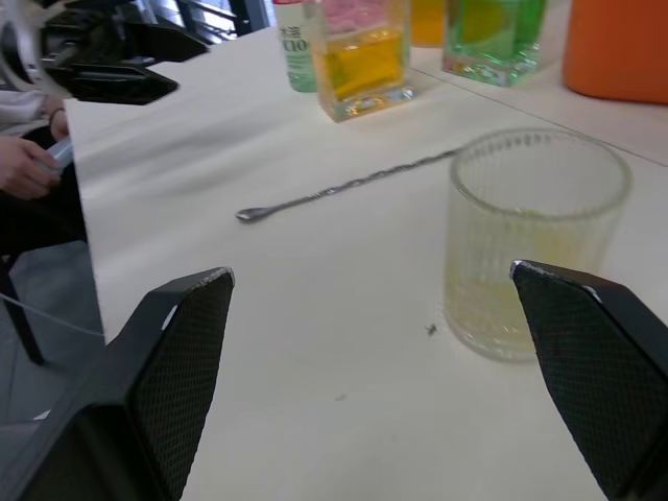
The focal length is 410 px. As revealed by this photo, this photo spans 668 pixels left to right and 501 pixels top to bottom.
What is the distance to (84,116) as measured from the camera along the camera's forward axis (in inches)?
20.52

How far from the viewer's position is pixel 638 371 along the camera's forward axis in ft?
0.203

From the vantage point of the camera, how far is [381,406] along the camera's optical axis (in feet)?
0.632

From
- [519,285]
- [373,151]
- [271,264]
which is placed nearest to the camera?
[519,285]

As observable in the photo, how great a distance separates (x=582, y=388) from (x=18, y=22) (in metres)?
0.401

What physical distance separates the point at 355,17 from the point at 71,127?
1.206 feet

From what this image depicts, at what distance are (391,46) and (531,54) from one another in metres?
0.157

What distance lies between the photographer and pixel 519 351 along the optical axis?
7.80 inches

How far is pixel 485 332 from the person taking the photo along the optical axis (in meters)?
0.202

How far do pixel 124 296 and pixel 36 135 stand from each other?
0.902 metres

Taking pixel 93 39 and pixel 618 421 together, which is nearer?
pixel 618 421

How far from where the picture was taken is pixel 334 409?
194mm

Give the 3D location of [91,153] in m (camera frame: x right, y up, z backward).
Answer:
(-0.257, 0.101, -0.434)

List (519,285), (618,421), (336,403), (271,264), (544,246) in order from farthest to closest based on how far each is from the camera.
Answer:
(271,264)
(336,403)
(544,246)
(519,285)
(618,421)

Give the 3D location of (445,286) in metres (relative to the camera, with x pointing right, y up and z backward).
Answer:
(0.060, -0.020, -0.220)

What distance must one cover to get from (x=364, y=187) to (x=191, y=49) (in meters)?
0.216

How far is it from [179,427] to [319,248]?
21.1 centimetres

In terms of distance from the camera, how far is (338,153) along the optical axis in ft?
1.212

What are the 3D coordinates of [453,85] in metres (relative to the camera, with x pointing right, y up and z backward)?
(0.132, 0.180, -0.448)

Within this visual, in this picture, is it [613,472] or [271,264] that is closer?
[613,472]

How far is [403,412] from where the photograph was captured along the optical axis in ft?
0.620

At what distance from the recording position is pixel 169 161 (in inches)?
15.76

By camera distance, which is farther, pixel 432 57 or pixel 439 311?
pixel 432 57
